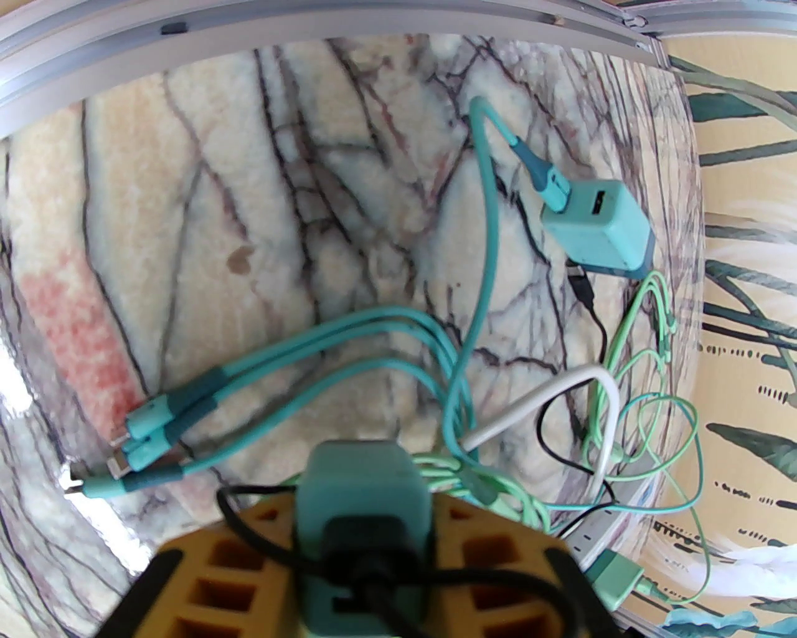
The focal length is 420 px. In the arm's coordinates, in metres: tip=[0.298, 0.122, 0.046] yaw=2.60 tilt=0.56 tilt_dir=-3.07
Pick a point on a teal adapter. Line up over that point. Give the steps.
Teal adapter: at (601, 229)
Spot straight below the gripper: (284, 435)
Offset right in the picture: about 0.111 m
Offset up in the picture: about 0.068 m
Picture right, in the arm's axes = (cos(yaw), sin(yaw)) = (cos(2.60), sin(2.60)) = (-0.857, 0.516)
Picture up, in the arm's axes = (-sin(yaw), cos(yaw)) = (-0.516, -0.857)
Move = offset right * picture right + offset up * picture up = 0.111 * (-0.857, 0.516) + 0.068 * (-0.516, -0.857) = (-0.130, -0.001) m
Goal = tip + move = (0.298, 0.122) + (-0.130, -0.001) = (0.168, 0.121) m
Distance to move = sqrt((-0.130)^2 + (-0.001)^2) = 0.130 m
Lined up before the move (within 0.02 m)? 0.130 >= 0.02, so no
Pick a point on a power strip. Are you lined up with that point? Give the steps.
Power strip: at (604, 526)
Spot straight below the gripper: (284, 435)
Offset right in the picture: about 0.233 m
Offset up in the picture: about -0.145 m
Picture right, in the arm's axes = (cos(yaw), sin(yaw)) = (cos(2.60), sin(2.60)) = (-0.857, 0.516)
Picture up, in the arm's axes = (-sin(yaw), cos(yaw)) = (-0.516, -0.857)
Move = offset right * picture right + offset up * picture up = 0.233 * (-0.857, 0.516) + (-0.145) * (-0.516, -0.857) = (-0.125, 0.244) m
Goal = tip + move = (0.298, 0.122) + (-0.125, 0.244) = (0.173, 0.366) m
Distance to move = sqrt((-0.125)^2 + 0.244^2) = 0.274 m
Lined up (within 0.02 m)? 0.274 >= 0.02, so no
